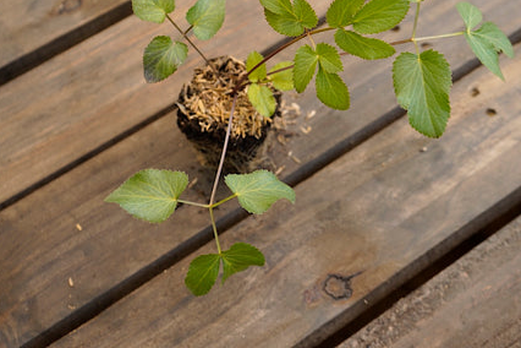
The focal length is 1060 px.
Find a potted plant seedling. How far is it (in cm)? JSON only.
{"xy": [259, 88], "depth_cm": 54.9}
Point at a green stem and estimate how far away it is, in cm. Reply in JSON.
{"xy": [219, 173], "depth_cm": 54.6}
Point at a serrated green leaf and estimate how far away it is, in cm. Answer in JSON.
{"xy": [423, 90], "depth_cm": 50.4}
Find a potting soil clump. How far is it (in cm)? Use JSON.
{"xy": [214, 117], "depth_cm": 56.2}
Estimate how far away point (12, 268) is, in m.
0.604
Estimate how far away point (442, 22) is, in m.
0.679
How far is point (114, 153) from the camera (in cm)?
63.4
